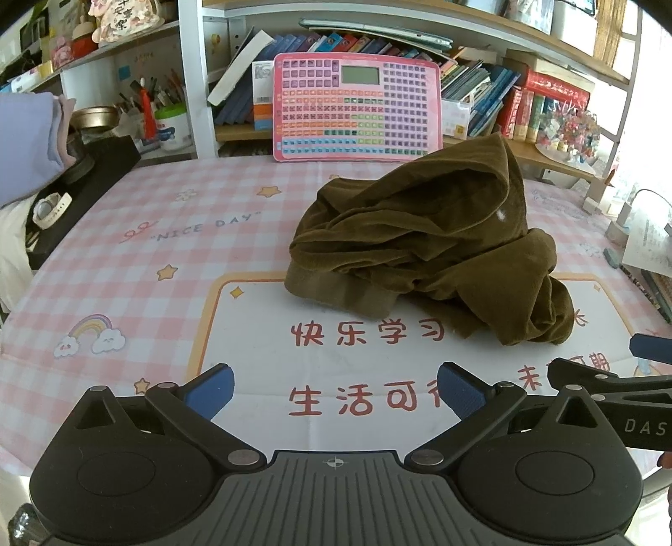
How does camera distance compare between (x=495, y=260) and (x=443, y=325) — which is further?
(x=443, y=325)

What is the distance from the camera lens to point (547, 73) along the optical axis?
446mm

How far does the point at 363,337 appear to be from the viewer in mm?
266

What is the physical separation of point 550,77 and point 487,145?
1.894 ft

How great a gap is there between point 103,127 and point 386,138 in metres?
0.64

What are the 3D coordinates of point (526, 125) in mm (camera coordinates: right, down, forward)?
(472, -410, 599)

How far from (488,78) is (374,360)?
24.55 inches

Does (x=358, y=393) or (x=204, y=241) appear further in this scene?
(x=204, y=241)

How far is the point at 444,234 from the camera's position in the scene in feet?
0.76

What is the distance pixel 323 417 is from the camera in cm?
21.5

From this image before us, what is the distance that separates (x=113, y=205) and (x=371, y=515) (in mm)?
589

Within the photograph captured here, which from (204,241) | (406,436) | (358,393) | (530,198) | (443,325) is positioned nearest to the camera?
(406,436)

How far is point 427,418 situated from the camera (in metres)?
0.21

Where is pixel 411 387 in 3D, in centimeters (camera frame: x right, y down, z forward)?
(5.8, 7.7, 23.3)

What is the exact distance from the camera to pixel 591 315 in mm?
288

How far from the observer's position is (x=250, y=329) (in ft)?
0.88

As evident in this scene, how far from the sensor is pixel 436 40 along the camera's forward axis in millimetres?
405

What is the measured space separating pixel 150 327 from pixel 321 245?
18.2cm

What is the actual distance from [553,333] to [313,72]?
54.0cm

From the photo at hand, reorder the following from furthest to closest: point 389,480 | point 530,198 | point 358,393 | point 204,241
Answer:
point 530,198 > point 204,241 > point 358,393 > point 389,480

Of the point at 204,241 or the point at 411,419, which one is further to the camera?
the point at 204,241

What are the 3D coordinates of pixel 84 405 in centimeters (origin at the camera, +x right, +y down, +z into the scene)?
(-7.7, 3.5, 6.8)

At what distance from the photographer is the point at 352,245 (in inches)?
9.95
